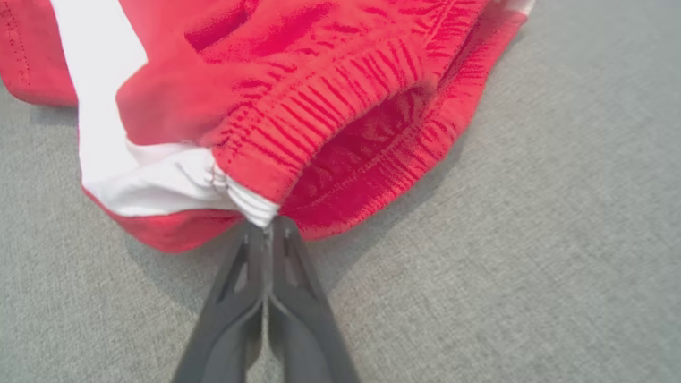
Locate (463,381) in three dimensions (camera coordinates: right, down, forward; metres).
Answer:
(0.036, 0.056, 0.144)

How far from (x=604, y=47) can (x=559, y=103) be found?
48 millimetres

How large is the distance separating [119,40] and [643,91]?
0.215 metres

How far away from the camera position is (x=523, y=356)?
14.8cm

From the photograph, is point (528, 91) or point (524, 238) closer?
point (524, 238)

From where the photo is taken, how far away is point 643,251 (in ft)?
0.545

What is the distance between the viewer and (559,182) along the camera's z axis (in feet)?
0.594

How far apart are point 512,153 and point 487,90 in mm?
35

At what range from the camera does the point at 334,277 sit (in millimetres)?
162

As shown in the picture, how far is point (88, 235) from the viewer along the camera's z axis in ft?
0.595

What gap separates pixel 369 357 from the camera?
14.8 centimetres

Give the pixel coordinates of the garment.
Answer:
[270,43]

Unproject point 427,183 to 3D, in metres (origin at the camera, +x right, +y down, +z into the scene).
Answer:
(0.033, -0.003, 0.181)

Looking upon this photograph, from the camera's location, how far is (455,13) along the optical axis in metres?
0.185

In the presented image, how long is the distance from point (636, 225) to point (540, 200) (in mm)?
31

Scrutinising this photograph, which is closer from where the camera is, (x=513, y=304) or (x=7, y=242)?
(x=513, y=304)

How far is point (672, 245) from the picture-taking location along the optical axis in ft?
0.551
